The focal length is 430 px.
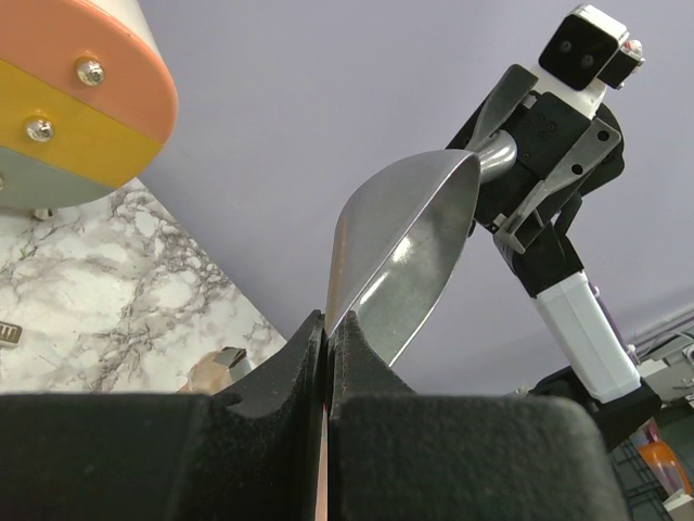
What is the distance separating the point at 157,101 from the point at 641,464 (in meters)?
2.62

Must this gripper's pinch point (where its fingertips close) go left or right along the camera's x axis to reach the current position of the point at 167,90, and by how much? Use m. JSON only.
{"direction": "left", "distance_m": 0.172}

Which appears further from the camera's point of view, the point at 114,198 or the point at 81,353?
the point at 114,198

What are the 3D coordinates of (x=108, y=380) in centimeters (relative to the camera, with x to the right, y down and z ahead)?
(-26.0, 12.2, 45.2)

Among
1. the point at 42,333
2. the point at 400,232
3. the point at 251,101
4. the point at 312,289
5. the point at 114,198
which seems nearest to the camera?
the point at 400,232

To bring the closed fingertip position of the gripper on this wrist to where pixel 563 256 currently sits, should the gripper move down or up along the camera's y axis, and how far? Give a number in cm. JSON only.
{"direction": "up", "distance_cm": 2.7}

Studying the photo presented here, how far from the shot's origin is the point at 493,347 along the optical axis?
0.83 meters

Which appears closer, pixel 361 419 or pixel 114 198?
pixel 361 419

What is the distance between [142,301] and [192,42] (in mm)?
404

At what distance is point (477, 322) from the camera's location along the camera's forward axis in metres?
0.81

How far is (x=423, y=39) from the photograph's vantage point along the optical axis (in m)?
0.63

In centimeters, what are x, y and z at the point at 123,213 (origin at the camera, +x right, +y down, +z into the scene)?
(-33.4, -7.8, 61.9)

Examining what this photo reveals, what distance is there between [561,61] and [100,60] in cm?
36.9

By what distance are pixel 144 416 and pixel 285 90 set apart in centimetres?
70.9

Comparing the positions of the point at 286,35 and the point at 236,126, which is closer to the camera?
the point at 286,35

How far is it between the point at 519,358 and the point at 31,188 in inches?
32.23

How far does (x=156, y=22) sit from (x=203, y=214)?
306 millimetres

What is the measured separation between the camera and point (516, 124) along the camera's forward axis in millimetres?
299

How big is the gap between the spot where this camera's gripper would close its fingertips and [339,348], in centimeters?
4.6

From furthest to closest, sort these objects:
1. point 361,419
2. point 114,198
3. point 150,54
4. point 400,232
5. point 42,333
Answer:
1. point 114,198
2. point 42,333
3. point 150,54
4. point 400,232
5. point 361,419

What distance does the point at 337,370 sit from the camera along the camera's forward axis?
9.1 cm

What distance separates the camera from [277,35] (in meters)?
0.64

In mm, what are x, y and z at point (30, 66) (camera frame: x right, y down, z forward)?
(-259, -161, 340)

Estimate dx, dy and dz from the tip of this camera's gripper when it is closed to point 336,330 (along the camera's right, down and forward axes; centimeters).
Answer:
(0.3, -0.1, -3.0)

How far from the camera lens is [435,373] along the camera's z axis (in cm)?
86.3

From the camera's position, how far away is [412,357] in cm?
85.1

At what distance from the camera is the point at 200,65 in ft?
2.18
